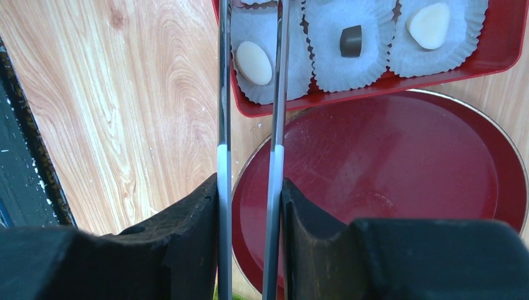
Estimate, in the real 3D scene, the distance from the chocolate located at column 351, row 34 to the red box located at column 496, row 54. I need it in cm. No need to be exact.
Roughly 11 cm
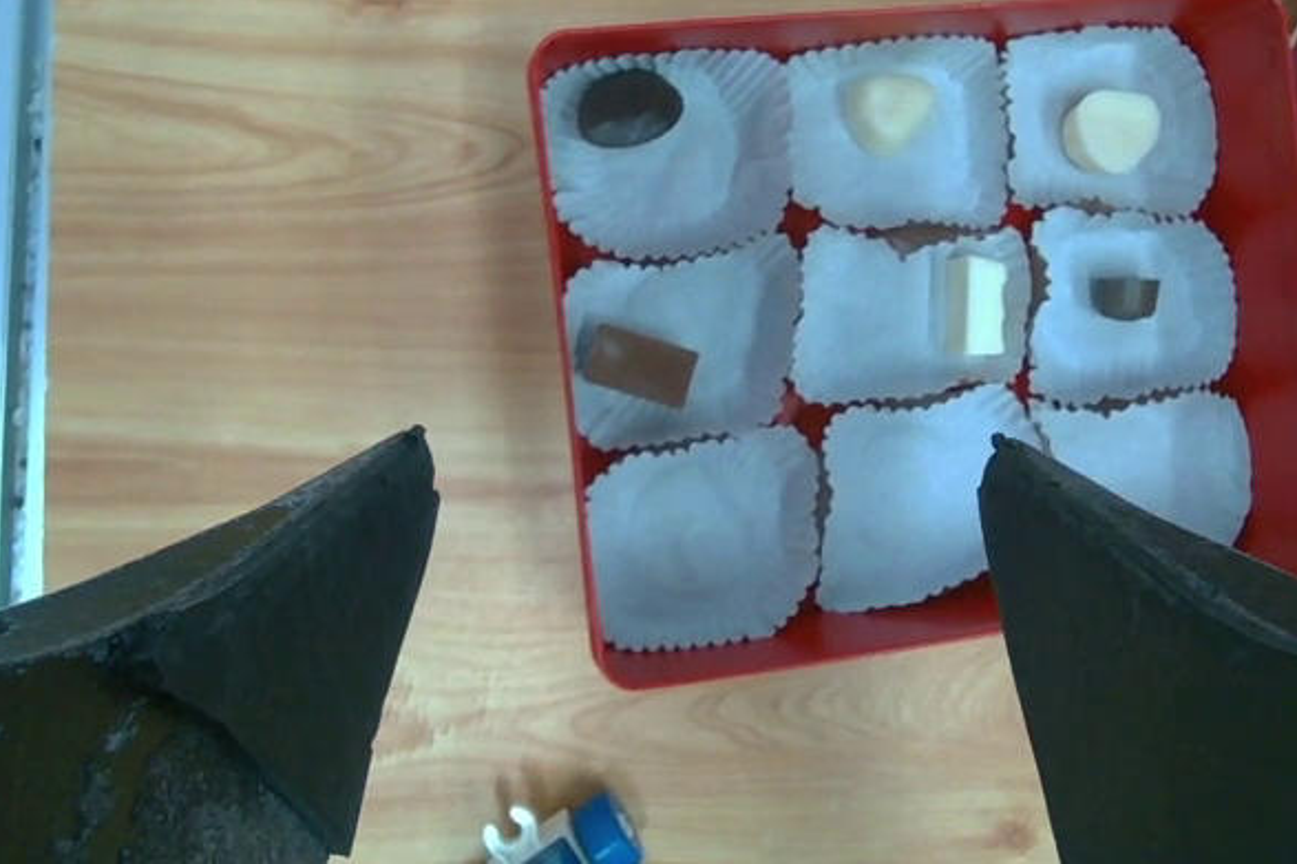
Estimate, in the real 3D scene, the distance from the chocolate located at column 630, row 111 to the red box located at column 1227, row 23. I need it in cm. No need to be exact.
Roughly 21 cm
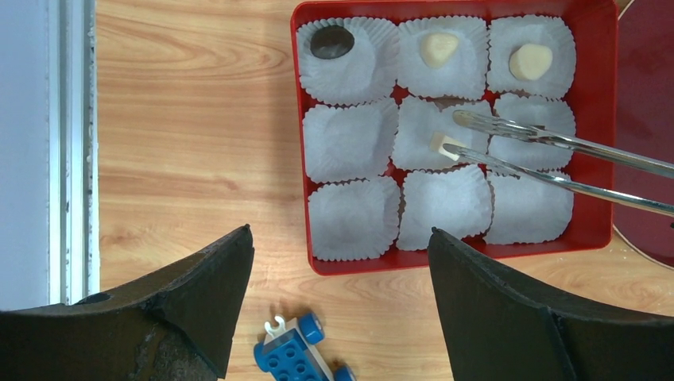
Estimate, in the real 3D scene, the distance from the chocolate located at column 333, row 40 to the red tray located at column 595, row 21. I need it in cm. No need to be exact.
Roughly 21 cm
